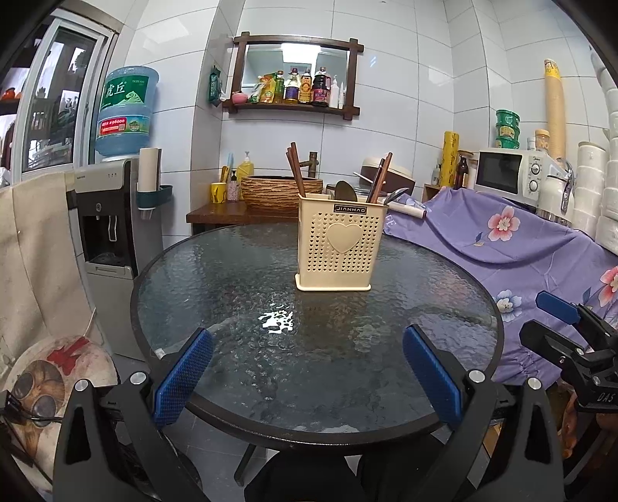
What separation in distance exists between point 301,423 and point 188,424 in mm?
868

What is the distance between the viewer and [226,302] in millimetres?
351

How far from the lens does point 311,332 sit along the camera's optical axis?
1.000 feet

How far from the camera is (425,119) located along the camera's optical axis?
1.201 m

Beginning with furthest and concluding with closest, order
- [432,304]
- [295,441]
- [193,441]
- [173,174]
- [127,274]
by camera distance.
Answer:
[173,174] > [127,274] > [193,441] > [432,304] > [295,441]

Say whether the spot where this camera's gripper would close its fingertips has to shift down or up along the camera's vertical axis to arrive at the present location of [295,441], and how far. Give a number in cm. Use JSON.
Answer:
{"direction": "down", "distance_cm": 11.5}

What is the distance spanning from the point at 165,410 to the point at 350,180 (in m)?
1.421

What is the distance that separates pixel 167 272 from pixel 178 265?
0.134 ft

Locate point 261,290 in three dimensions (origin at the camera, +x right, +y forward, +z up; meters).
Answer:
(-0.080, 0.397, -0.052)

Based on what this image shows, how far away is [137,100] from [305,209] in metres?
0.890

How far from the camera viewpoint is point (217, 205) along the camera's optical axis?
1.115 m

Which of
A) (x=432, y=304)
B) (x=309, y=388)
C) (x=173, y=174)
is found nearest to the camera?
(x=309, y=388)

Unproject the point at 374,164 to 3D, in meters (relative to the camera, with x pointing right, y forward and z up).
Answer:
(0.342, 1.117, 0.492)

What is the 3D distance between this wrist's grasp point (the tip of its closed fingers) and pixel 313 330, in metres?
0.188

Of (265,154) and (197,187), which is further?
(265,154)

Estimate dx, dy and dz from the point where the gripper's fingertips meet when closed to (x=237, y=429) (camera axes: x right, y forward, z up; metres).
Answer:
(-0.061, 0.029, -0.112)

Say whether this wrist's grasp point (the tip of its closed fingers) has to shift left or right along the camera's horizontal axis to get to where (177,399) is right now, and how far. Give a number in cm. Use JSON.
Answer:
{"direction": "left", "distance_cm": 5.1}

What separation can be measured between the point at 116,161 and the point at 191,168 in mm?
353

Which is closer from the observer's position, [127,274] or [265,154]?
[127,274]

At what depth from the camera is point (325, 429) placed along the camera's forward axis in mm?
173

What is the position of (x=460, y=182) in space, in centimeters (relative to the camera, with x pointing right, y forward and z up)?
(82.5, 104.3, 41.7)

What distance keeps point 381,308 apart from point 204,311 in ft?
0.914

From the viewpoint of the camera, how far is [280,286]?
1.361 feet

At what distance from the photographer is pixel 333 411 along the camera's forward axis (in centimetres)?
19.2

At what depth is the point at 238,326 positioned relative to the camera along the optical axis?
300 millimetres

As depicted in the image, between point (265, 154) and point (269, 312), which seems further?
point (265, 154)

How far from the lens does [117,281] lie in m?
0.748
